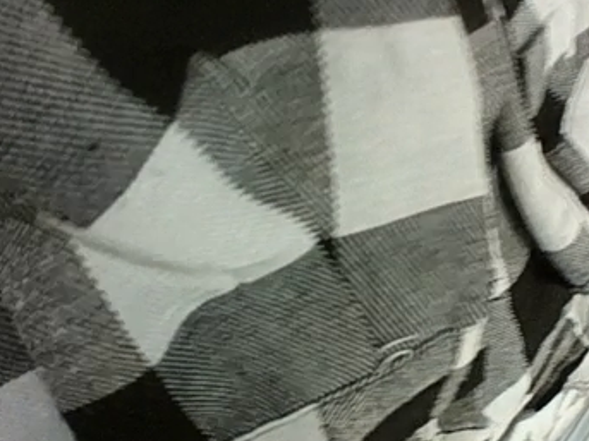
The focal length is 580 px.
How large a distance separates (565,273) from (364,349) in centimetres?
8.4

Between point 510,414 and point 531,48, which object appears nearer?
point 531,48

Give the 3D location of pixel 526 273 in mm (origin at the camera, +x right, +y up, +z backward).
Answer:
(72, -17, -169)

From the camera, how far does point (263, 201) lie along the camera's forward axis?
9.3 centimetres

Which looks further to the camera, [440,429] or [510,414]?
[510,414]

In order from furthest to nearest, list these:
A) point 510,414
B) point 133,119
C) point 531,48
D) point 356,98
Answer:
1. point 510,414
2. point 531,48
3. point 356,98
4. point 133,119

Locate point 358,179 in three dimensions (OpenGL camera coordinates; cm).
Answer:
(1.1, 0.7, -10.3)

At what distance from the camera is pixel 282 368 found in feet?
0.35

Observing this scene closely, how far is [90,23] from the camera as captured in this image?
0.221ft

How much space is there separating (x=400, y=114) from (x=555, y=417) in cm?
20.4

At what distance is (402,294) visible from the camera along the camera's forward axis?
0.376 ft

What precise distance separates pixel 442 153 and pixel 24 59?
0.249ft

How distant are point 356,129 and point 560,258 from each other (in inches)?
3.73

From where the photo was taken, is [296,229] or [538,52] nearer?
[296,229]

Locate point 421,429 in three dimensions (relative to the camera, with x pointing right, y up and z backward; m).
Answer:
(0.034, -0.058, -0.149)

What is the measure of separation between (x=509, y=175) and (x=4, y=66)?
0.423 feet

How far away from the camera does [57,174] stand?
7.0cm

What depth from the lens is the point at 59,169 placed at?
69mm

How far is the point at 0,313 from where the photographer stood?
7.1cm

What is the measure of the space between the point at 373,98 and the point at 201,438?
0.221 ft

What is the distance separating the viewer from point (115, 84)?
0.07 meters

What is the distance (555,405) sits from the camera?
0.23m

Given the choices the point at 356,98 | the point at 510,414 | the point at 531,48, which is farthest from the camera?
the point at 510,414
